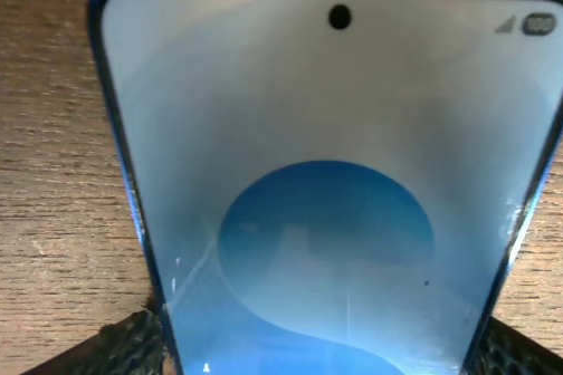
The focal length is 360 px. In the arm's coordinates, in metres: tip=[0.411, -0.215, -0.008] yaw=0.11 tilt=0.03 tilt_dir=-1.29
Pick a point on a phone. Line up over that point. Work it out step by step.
Phone: pixel (337, 128)
Going straight down, the gripper lands at: (316, 329)
Offset right in the image ≈ 0.004 m
Offset up in the image ≈ 0.055 m
Image right, in the arm's axes = (cos(yaw), sin(yaw)) = (cos(0.11), sin(0.11)) = (0.994, 0.110)
Image up, in the arm's axes = (-sin(yaw), cos(yaw)) = (-0.110, 0.994)
Move = offset right × image right + offset up × image up = 0.004 × (0.994, 0.110) + 0.055 × (-0.110, 0.994) = (-0.002, 0.055) m
Target = tip + move = (0.411, -0.215) + (-0.002, 0.055) = (0.409, -0.160) m
Length of the move = √((-0.002)² + 0.055²) = 0.055 m
Lined up to begin with (within 0.02 m)? 0.055 ≥ 0.02, so no
